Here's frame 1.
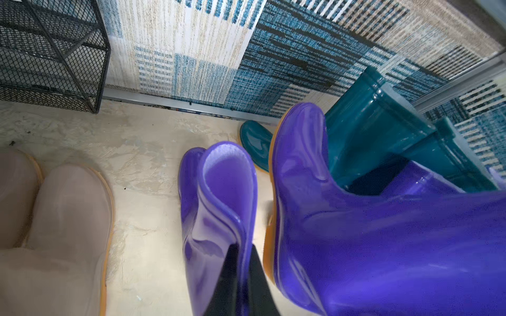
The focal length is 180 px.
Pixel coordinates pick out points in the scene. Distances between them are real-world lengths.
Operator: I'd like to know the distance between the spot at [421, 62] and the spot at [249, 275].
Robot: approx 0.596 m
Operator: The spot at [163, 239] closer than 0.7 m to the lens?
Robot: Yes.
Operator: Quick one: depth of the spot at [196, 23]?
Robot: It's 0.300 m away.
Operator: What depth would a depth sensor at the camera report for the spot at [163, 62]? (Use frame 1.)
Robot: Its depth is about 0.357 m.
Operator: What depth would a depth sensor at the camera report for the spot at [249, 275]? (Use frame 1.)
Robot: Looks like 0.074 m.
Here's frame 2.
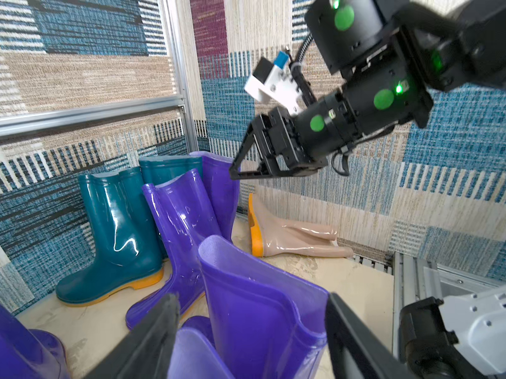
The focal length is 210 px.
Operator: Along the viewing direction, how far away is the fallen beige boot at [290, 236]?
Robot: 0.617 m from the camera.
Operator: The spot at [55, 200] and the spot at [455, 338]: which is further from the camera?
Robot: The spot at [55, 200] is the more distant one.
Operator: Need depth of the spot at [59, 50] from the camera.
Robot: Estimated at 0.478 m.
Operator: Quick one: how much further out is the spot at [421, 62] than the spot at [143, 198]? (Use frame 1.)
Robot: It's 0.099 m farther away.
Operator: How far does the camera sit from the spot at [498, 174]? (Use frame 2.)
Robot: Maybe 0.421 m.
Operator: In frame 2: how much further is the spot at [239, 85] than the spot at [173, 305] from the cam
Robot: It's 0.558 m farther away.
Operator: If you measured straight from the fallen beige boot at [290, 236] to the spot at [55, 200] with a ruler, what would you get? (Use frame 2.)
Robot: About 0.620 m, straight-line.
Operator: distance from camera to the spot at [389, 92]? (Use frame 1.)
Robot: About 0.282 m from the camera.
